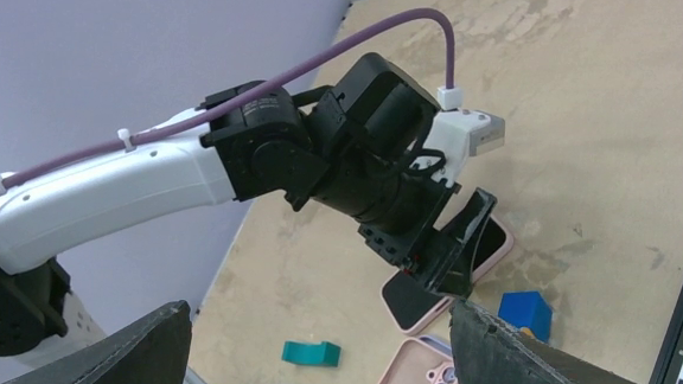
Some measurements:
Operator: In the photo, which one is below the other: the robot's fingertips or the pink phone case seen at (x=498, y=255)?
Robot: In the photo, the robot's fingertips are below the pink phone case seen at (x=498, y=255).
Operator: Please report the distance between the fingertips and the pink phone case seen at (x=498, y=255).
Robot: Estimated at 39.6cm.
